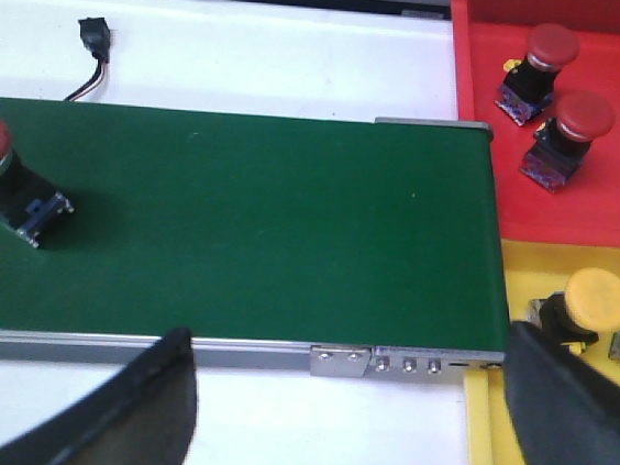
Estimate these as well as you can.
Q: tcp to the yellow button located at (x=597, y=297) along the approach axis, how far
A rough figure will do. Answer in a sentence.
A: For the fingertips to be even with the yellow button located at (x=597, y=297), the arm must advance 7 in.
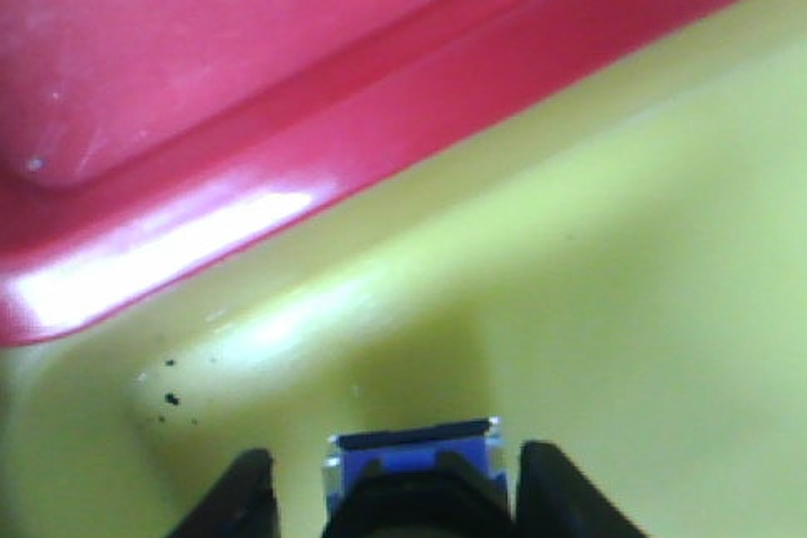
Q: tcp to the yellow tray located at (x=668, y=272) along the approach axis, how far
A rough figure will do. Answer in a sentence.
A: For the fingertips to be even with the yellow tray located at (x=668, y=272), the arm must advance 2 in.
